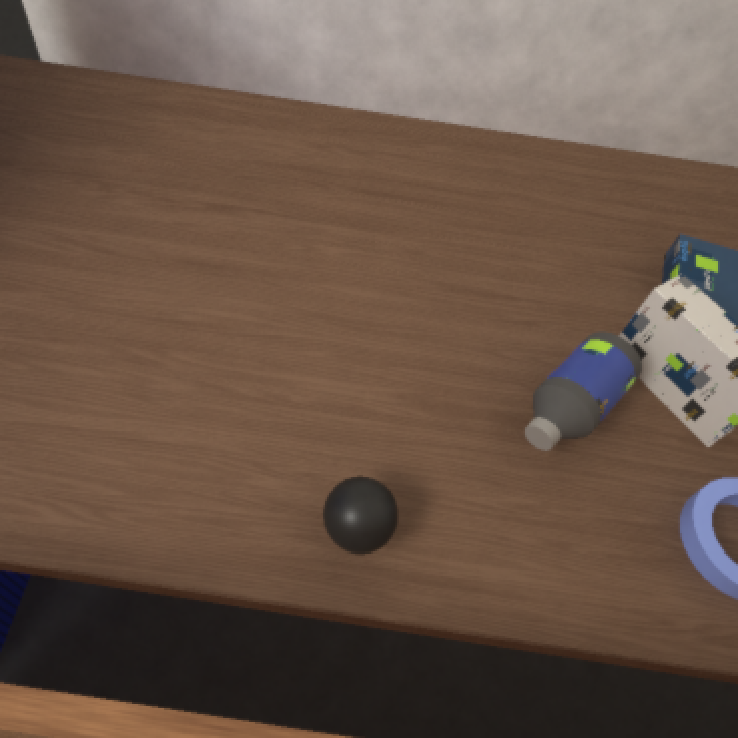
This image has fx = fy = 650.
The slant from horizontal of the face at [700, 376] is 90°.
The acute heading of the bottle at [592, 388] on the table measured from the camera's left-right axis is 47°.
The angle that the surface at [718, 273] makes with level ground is 0°.
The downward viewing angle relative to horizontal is 56°.
